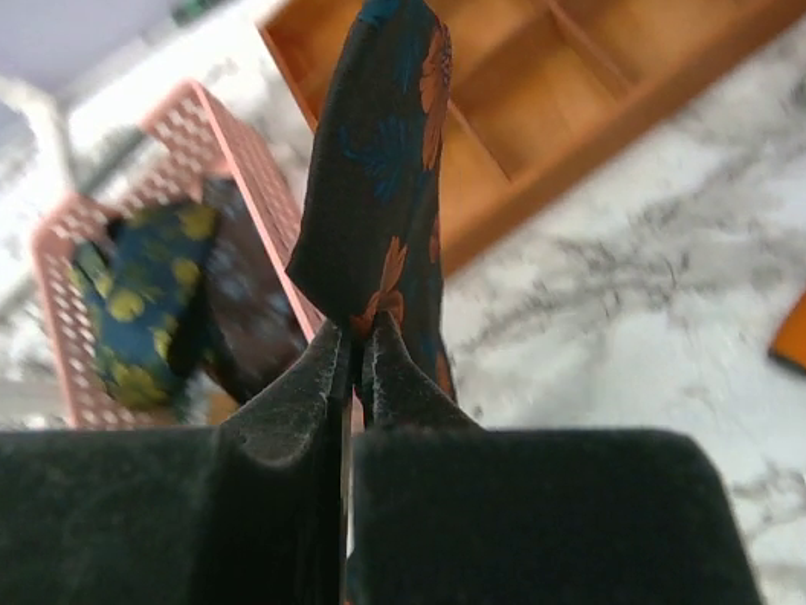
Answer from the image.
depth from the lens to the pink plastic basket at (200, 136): 49.3 centimeters.
